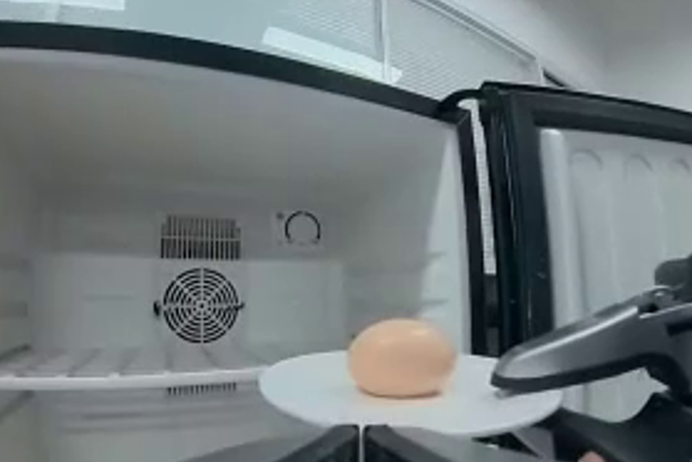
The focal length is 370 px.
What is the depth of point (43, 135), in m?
0.237
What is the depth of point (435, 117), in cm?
30.5
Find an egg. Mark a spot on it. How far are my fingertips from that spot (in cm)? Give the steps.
Where the fingertips would meet: pixel (374, 418), depth ≈ 11.0 cm
Egg: pixel (400, 356), depth ≈ 18.4 cm
Forward = object depth - fingertip depth = 18.4 - 11.0 = 7.4 cm
Right of the fingertips ≈ 1.8 cm
Down from the fingertips ≈ 0.3 cm
Total distance = √(forward² + right² + down²) = √(7.4² + 1.8² + 0.3²) = 7.6 cm
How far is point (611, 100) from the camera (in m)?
0.281
